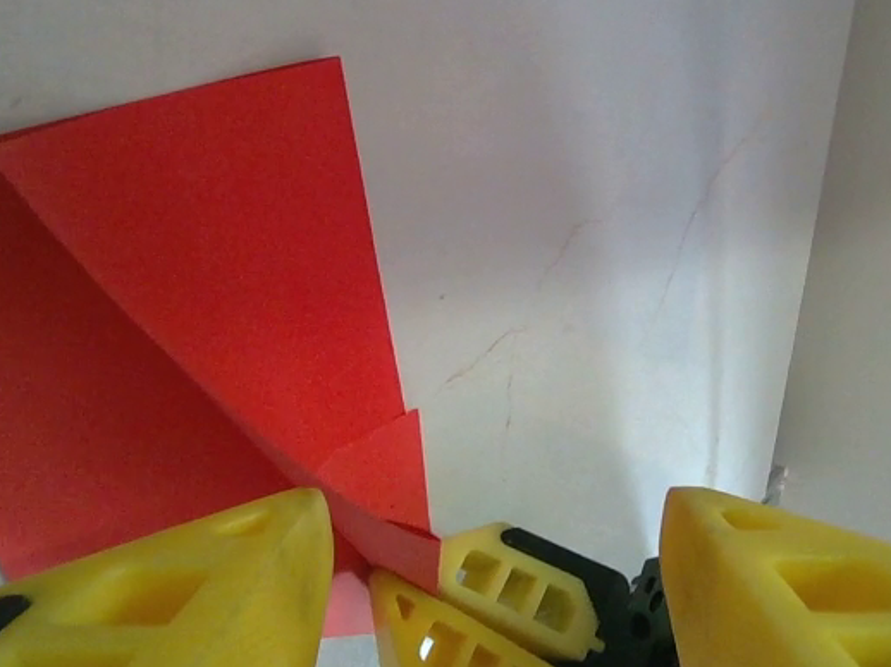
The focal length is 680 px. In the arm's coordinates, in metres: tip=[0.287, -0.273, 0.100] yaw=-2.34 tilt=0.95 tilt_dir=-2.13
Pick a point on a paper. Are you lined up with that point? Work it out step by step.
Paper: pixel (164, 339)
Going straight down, the gripper lands at: (176, 379)
Error right in the image ≈ -0.001 m
Error up in the image ≈ 0.009 m
Image right, in the arm's axes = (cos(yaw), sin(yaw)) = (cos(-2.34), sin(-2.34)) = (-0.696, -0.718)
Image up, in the arm's axes = (-sin(yaw), cos(yaw)) = (0.718, -0.696)
Move = error right * image right + error up * image up = -0.001 * (-0.696, -0.718) + 0.009 * (0.718, -0.696) = (0.007, -0.006) m
Target = tip + move = (0.287, -0.273) + (0.007, -0.006) = (0.294, -0.279) m
Distance to move = sqrt(0.007^2 + (-0.006)^2) = 0.009 m
Lined up (within 0.02 m)? 0.009 < 0.02, so yes
